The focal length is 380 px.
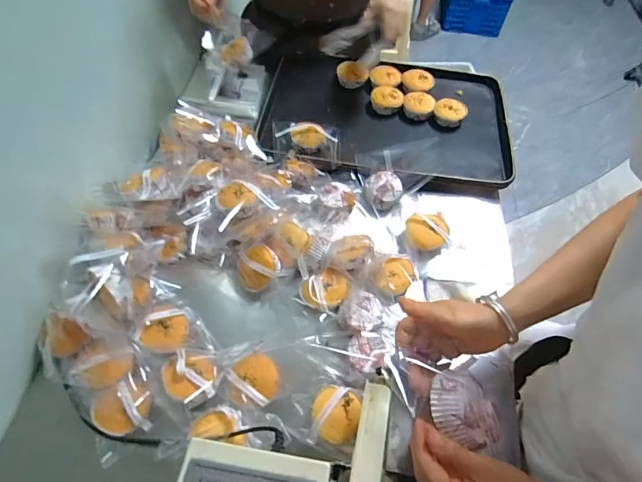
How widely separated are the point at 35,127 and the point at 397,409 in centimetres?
112.7

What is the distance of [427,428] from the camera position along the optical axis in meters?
0.38

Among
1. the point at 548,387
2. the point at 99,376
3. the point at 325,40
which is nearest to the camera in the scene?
the point at 548,387

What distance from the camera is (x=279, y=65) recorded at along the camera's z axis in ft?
3.29

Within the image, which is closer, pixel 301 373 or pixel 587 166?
pixel 301 373

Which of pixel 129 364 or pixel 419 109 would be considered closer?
pixel 129 364

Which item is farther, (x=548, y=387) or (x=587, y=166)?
(x=587, y=166)

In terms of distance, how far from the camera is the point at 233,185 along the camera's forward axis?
2.297 feet

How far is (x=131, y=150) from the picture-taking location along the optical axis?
3.777 ft

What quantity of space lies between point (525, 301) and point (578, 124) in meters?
2.08

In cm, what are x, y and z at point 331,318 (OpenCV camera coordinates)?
(1.7, 13.0, 63.6)

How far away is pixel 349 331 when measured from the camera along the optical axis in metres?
0.64

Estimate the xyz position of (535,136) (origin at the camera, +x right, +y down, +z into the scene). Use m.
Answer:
(1.141, -0.558, 2.027)

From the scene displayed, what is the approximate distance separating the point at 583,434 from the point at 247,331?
508mm

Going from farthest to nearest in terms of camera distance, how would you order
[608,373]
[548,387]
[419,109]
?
[419,109] → [548,387] → [608,373]

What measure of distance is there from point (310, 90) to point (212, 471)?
918 mm

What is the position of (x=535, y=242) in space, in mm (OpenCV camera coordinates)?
(886, 8, 1570)

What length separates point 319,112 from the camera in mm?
1024

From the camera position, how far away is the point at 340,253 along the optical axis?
0.68 meters

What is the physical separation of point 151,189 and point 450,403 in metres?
0.60

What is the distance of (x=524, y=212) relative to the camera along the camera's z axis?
1860mm

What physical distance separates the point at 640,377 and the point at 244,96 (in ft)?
3.11

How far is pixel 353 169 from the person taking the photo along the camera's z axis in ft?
2.70
